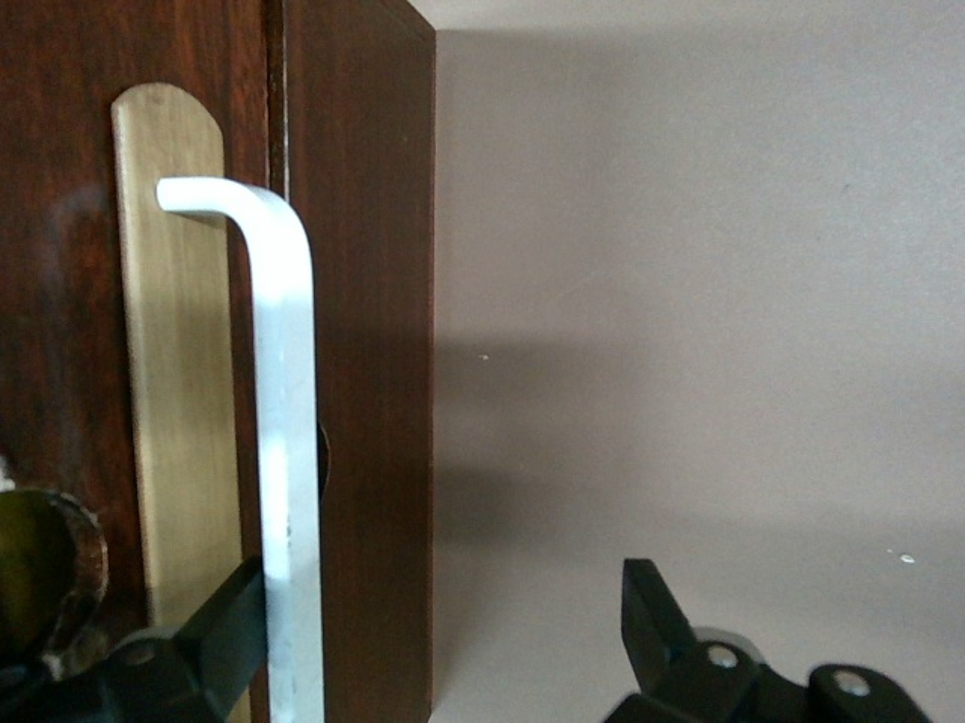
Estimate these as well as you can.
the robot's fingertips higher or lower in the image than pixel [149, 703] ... Higher.
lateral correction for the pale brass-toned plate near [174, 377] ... Left.
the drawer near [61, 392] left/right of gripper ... Left.
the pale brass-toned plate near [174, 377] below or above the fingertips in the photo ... Above.
